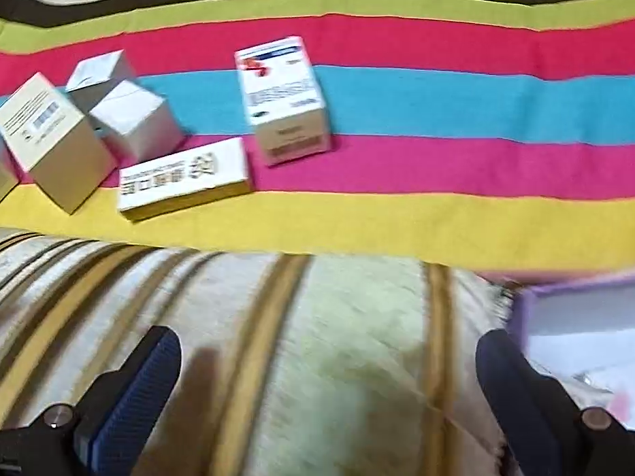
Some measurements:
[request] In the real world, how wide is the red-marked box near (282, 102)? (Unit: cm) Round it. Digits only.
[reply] 4
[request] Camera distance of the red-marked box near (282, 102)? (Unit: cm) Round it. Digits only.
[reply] 22
